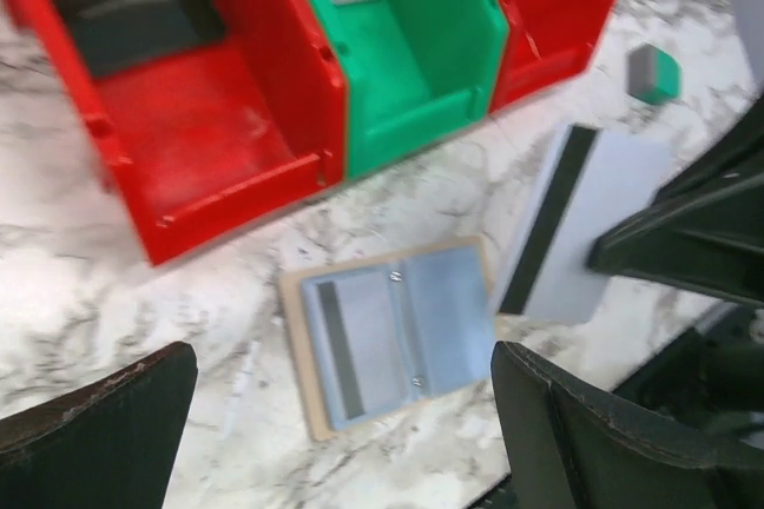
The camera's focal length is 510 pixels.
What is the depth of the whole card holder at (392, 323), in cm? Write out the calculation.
True span ≈ 10.0 cm
Edges: (378, 257), (407, 405)
Span in pixels = sqrt((407 - 378)^2 + (405 - 257)^2) = 151 px
Distance = focal length * true span / span in pixels = 510 * 10.0 / 151 = 33.8 cm
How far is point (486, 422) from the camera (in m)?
0.373
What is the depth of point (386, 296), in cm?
33.8
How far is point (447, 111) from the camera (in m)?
0.327
